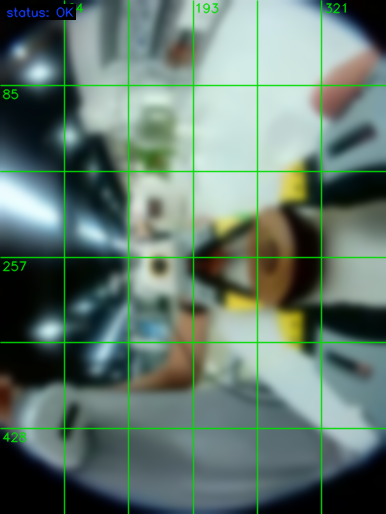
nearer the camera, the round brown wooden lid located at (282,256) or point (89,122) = the round brown wooden lid located at (282,256)
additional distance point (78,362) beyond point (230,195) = 203.6 cm
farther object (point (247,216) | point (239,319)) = point (239,319)
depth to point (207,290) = 19.9 cm
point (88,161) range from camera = 296.6 cm
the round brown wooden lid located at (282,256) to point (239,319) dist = 16.0 cm
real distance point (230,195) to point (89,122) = 361.5 cm
